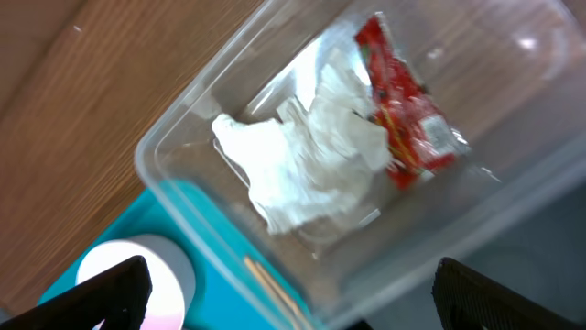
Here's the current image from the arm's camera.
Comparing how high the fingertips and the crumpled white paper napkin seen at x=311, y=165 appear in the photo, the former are lower.
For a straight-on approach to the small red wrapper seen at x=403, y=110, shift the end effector 8.9cm right and 1.1cm up.
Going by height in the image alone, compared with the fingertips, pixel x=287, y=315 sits lower.
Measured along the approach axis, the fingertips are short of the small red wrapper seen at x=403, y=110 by 16.2cm.
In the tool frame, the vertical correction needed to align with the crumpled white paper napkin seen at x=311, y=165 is 3.5cm down.
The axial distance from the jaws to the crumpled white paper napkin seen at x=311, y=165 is 15.7cm.
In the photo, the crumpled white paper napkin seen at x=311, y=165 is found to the right of the gripper.
